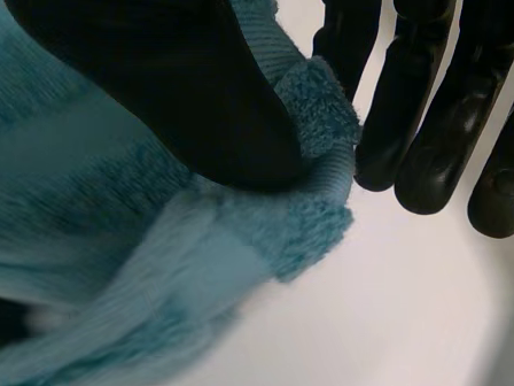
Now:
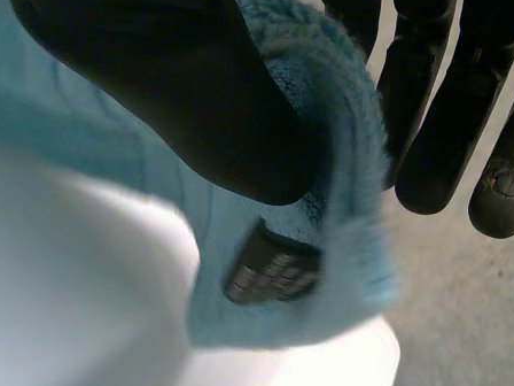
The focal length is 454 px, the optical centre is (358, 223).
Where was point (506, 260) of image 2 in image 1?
out of view
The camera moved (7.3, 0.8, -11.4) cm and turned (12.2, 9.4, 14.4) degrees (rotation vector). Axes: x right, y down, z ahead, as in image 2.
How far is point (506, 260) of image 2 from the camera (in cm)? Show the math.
Match in image 1: out of view, so can't triangulate
Estimated depth: about 71.0 cm
